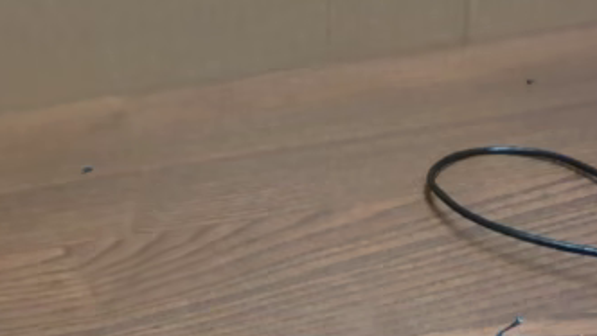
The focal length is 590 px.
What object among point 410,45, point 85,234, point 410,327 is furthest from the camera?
point 410,45

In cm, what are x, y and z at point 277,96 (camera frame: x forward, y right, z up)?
(56.7, -2.2, 6.9)

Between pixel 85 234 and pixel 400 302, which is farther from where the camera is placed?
pixel 85 234

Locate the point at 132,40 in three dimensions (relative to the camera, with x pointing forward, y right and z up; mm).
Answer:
(573, -169, 129)

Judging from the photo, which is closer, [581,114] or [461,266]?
[461,266]

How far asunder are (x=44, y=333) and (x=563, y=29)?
601 mm

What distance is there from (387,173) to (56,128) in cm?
31.4

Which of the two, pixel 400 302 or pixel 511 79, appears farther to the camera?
pixel 511 79

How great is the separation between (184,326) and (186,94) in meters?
0.31

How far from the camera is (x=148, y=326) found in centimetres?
32.1

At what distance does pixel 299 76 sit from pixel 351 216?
243mm

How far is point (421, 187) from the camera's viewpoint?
1.395 feet

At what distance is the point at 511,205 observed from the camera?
1.328ft

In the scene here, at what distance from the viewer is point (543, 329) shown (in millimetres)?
315

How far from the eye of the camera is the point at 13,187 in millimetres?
449

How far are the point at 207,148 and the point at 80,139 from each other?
12.8 centimetres

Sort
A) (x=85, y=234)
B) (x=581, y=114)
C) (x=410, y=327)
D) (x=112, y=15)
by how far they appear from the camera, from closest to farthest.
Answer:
(x=410, y=327)
(x=85, y=234)
(x=581, y=114)
(x=112, y=15)

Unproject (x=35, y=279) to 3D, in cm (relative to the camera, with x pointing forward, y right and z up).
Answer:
(35.5, -16.9, -7.2)

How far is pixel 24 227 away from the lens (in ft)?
1.32

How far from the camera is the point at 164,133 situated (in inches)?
20.24

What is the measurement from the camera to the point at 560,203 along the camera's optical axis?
405 millimetres

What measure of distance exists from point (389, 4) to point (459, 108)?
153 mm

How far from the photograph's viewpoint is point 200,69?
60.3cm
